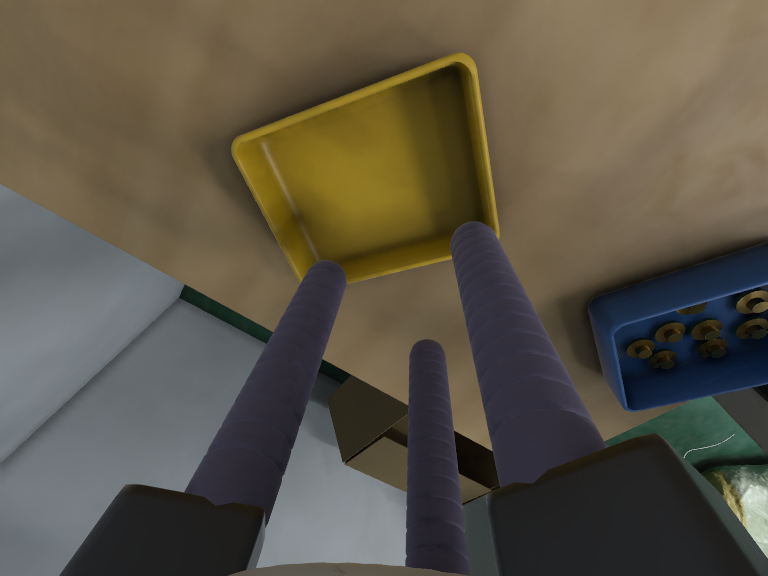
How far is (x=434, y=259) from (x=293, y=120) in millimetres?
91

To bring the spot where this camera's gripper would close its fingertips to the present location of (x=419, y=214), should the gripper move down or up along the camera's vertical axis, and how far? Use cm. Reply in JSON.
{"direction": "up", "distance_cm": 4.2}

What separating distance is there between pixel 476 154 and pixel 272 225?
4.17 inches

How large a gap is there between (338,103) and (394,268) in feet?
0.264

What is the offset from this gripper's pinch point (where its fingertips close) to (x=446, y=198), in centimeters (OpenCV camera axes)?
(2.4, -4.9, 3.5)

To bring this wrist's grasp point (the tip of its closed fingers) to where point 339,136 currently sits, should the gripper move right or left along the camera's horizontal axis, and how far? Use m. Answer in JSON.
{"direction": "left", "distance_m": 0.033}

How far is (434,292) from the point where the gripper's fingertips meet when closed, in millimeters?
76

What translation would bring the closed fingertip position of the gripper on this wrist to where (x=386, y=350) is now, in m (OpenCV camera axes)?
(-0.009, 0.048, 0.104)

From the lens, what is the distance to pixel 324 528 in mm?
1021

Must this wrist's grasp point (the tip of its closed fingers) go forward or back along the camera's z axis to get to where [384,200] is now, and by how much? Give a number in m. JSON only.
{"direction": "forward", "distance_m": 0.038}

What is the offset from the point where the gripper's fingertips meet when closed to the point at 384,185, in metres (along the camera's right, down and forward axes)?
(-0.010, -0.056, 0.034)

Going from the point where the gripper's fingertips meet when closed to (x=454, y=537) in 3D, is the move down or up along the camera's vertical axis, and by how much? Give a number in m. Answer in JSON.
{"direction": "down", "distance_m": 0.067}

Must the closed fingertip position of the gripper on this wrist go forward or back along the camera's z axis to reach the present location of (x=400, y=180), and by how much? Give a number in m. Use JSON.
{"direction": "forward", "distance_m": 0.032}

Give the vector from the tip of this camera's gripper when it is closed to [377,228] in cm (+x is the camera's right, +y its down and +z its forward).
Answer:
(-1.4, -3.5, 4.8)

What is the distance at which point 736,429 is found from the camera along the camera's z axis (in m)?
1.445

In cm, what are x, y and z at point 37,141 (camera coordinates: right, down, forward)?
(-19.2, -8.1, 17.8)

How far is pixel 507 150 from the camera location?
16.3 centimetres

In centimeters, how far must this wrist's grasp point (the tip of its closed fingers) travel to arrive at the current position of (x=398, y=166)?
7.0

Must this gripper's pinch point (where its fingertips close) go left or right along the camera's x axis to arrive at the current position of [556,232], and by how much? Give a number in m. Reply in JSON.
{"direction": "right", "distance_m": 0.089}

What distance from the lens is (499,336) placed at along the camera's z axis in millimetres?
66
